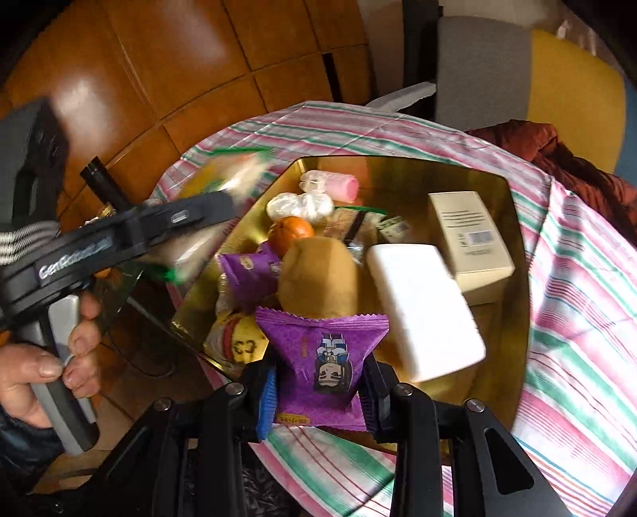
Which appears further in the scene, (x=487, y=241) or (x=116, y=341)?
(x=116, y=341)

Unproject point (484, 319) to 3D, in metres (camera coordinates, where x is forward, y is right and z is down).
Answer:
(0.179, 0.148, 0.036)

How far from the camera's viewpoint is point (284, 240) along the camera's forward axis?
0.229 meters

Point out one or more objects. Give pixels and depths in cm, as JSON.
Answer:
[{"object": "brown fuzzy kiwi", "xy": [319, 275], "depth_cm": 15.0}, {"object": "smaller purple wrapper", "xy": [247, 275], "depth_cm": 19.8}, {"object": "white rectangular bar", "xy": [426, 310], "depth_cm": 13.7}, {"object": "barcode", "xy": [470, 243], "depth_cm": 16.4}, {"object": "orange mandarin", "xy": [291, 233], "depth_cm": 22.9}]

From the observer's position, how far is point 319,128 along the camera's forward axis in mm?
482

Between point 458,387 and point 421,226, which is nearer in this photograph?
point 458,387

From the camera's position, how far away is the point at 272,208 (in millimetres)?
272

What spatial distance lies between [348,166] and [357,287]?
20.4 centimetres

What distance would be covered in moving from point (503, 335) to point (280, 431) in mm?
202

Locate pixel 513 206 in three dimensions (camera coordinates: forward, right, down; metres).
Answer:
(0.173, 0.189, -0.070)

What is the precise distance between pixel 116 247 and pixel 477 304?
0.815ft

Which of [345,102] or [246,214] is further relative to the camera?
[345,102]

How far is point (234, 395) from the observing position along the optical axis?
74 millimetres

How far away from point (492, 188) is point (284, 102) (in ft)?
3.112

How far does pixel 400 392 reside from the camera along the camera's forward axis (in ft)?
0.245

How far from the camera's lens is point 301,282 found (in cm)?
15.2

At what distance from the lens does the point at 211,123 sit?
0.680 m

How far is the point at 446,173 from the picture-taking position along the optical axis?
0.234 meters
